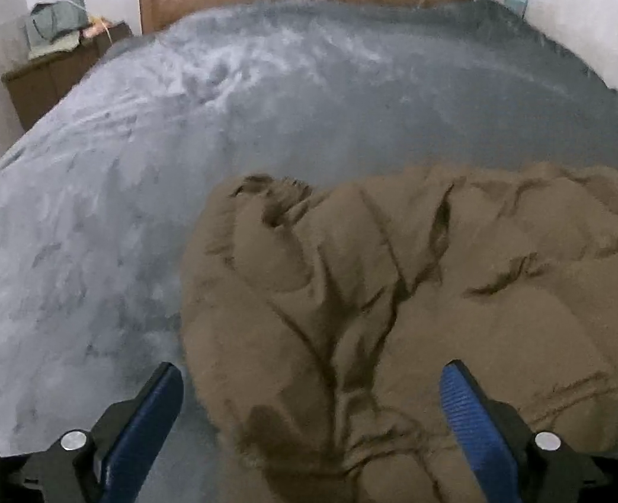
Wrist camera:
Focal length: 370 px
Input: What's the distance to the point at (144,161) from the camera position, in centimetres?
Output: Estimated at 50.7 centimetres.
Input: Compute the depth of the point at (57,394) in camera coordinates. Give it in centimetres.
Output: Roughly 24.9 centimetres.
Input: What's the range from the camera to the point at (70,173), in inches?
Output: 19.6 inches.
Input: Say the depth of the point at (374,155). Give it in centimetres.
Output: The depth is 49.1 centimetres.
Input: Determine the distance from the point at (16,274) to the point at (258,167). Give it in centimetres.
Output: My estimate is 34.7 centimetres.
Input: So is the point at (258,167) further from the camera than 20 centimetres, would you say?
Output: yep
